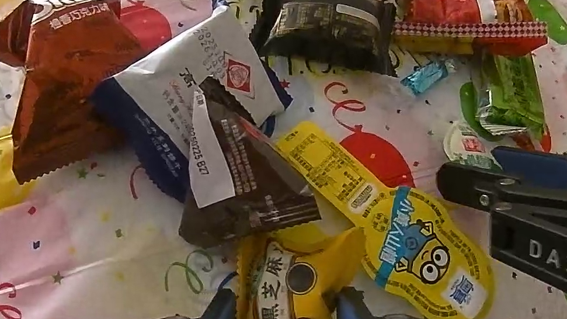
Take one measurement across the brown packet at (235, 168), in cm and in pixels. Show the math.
True span ~ 5.6 cm
Edges: (214, 87), (252, 233)
Span in the image = sqrt((252 - 214)**2 + (233 - 87)**2) = 151 px
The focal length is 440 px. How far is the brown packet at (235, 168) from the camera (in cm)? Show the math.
Depth = focal length * true span / span in the image = 440 * 5.6 / 151 = 16.3 cm
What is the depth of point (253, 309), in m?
0.15
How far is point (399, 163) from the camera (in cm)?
21.5
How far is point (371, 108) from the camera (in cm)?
22.5
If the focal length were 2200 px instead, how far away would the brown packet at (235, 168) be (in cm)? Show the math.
Depth = focal length * true span / span in the image = 2200 * 5.6 / 151 = 81.6 cm
